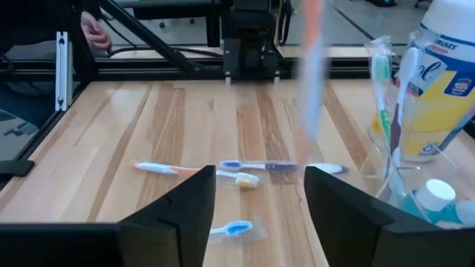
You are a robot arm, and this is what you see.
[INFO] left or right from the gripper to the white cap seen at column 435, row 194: right
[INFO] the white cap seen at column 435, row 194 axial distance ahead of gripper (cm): 8.5
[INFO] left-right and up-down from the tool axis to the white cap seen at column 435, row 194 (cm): 16.6 to the right, 6.9 down
